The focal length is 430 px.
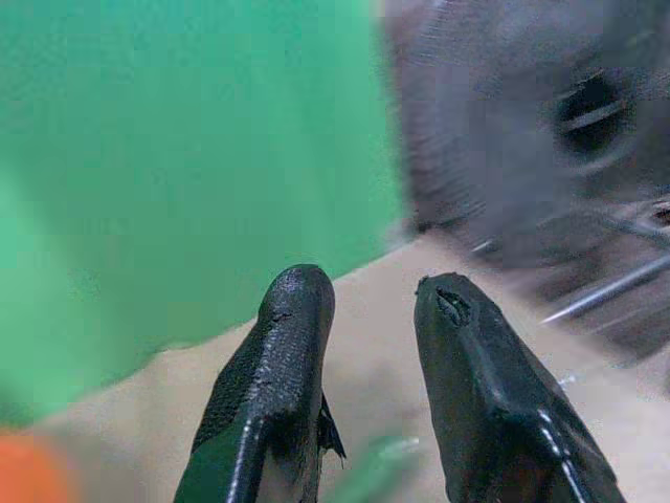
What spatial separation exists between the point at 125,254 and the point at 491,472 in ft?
0.890

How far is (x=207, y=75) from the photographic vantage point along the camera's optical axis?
0.253 m

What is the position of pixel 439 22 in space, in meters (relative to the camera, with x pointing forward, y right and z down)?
(0.463, 0.113, -0.255)

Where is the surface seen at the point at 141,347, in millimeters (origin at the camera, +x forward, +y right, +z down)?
(310, -143, 68)

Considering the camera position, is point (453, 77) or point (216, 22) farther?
point (453, 77)

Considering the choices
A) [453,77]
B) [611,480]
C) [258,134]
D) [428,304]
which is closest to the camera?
[611,480]

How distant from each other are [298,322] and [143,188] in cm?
23.1

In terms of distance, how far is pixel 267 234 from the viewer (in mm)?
313

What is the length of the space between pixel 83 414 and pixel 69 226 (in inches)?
5.96

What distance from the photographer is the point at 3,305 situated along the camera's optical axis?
0.865 ft

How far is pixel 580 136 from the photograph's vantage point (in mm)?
510

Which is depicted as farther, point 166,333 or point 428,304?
point 166,333

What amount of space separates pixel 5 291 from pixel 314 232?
0.203 m

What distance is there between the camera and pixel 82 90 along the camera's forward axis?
0.763 feet

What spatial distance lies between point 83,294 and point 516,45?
48.6cm

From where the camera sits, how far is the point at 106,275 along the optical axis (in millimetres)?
280

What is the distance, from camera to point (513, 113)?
0.495 meters

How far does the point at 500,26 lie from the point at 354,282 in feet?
1.105

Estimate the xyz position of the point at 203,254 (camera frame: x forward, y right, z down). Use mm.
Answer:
(299, -94, 0)

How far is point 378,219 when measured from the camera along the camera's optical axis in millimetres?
349

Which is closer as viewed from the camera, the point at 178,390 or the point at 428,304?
the point at 428,304

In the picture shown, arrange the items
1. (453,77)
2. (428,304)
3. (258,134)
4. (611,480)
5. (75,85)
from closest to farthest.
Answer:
(611,480) → (428,304) → (75,85) → (258,134) → (453,77)

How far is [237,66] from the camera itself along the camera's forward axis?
0.257 m
